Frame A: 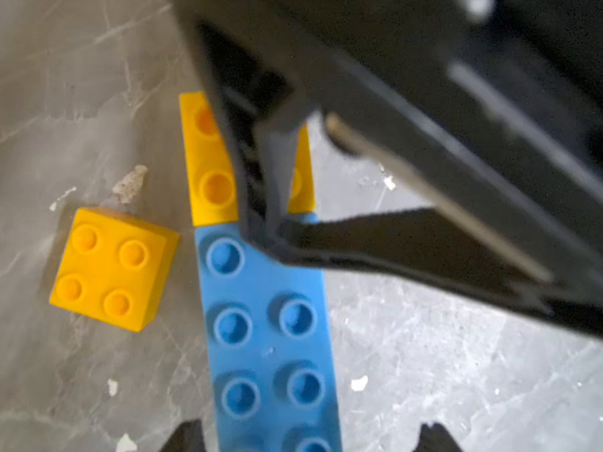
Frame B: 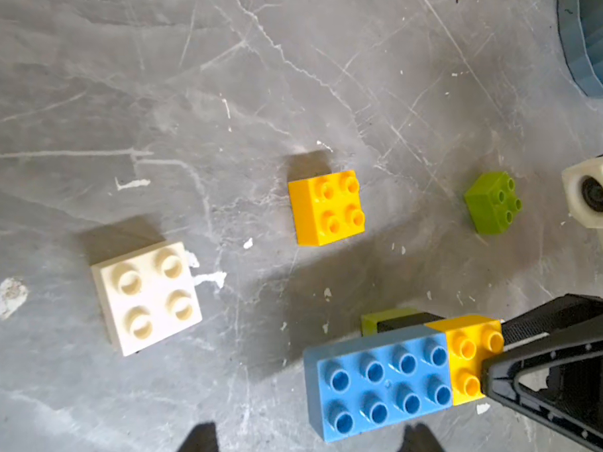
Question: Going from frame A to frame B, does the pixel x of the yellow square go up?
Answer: yes

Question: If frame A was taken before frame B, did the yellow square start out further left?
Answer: yes

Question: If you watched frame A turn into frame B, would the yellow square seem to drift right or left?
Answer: right

